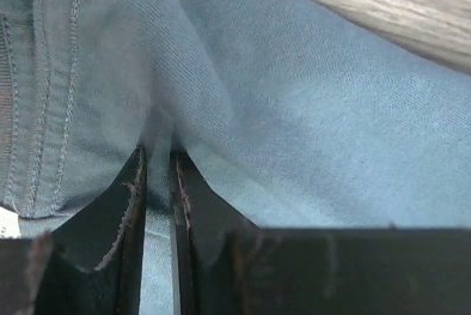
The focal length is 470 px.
Prompt: how much left or right till im lined up with the blue-grey t-shirt seen at (301, 113)
I need it in mm. Use signs: + is left.
Response: -47

